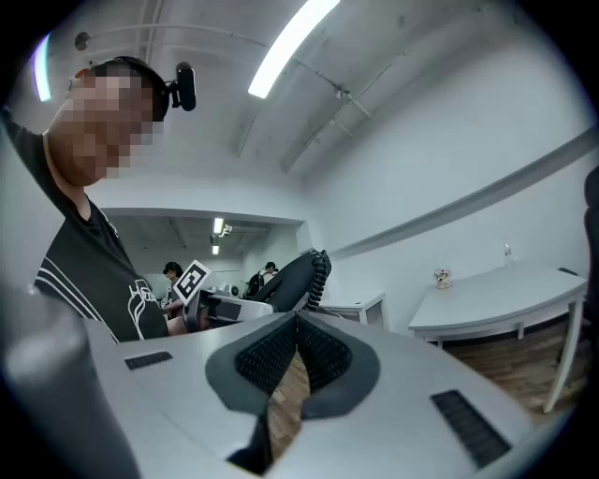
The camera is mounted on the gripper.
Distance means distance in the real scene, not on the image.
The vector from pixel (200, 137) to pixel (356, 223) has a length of 8.8 ft.
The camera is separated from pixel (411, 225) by 4.4 ft.
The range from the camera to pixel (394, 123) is 4.1 ft.
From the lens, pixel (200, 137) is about 5.5 ft away.
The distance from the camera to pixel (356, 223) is 5.9 ft.
